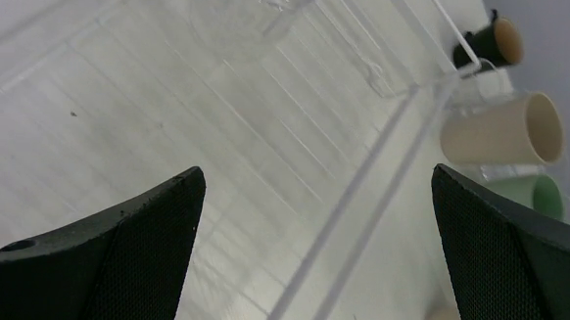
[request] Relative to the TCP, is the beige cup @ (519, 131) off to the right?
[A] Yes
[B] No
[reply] A
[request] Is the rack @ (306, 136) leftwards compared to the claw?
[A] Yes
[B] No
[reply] A
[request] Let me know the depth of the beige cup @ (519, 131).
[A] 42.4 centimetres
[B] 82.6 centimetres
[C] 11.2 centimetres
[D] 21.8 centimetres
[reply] A
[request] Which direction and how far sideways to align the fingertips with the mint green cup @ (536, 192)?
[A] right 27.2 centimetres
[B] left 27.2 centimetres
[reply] A
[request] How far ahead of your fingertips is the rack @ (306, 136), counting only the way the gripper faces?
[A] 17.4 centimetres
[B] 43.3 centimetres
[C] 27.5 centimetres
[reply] A
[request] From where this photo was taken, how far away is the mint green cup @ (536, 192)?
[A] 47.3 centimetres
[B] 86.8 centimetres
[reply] A
